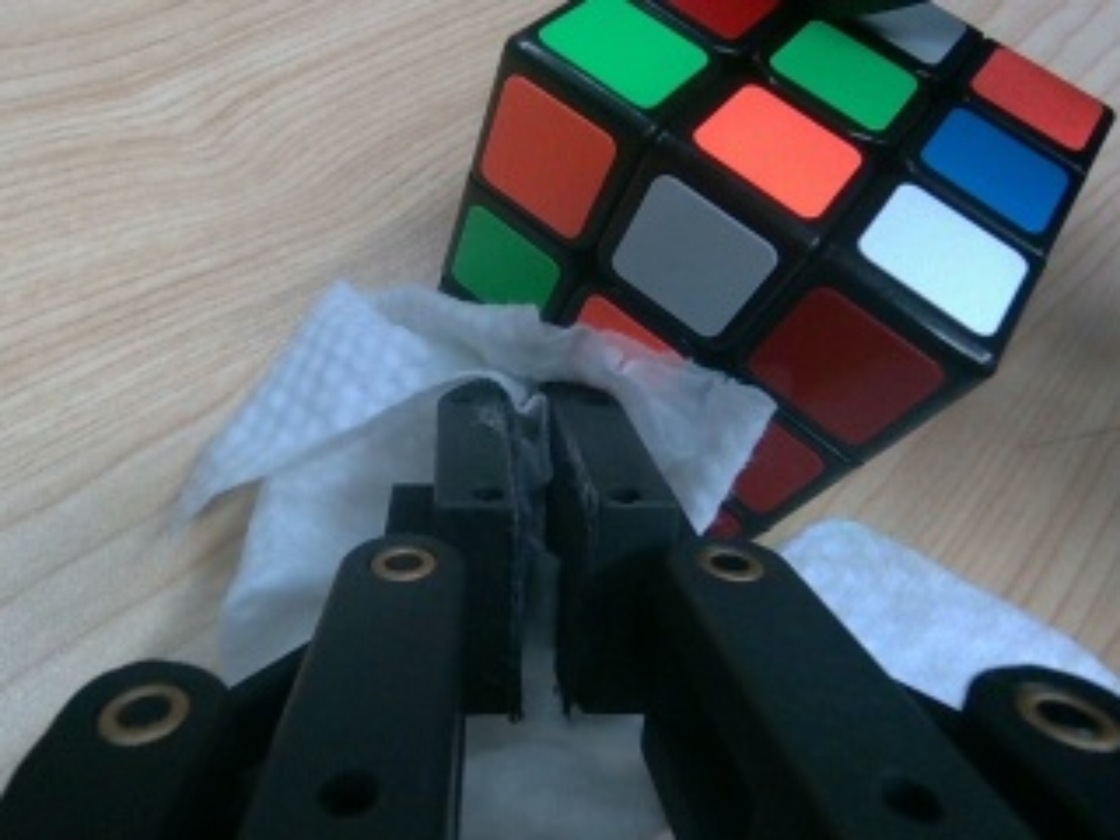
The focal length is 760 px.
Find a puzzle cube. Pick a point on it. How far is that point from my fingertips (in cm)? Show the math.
Where the fingertips would meet: at (516, 471), depth ≈ 11.4 cm
Puzzle cube: at (775, 183), depth ≈ 7.5 cm
Ahead = object depth - fingertip depth = 7.5 - 11.4 = -3.9 cm
Right of the fingertips ≈ 2.3 cm
Down from the fingertips ≈ -3.1 cm
Total distance = √(ahead² + right² + down²) = √((-3.9)² + 2.3² + (-3.1)²) = 5.5 cm
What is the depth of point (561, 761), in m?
0.083
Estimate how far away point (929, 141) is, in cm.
8.2
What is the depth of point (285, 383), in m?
0.102
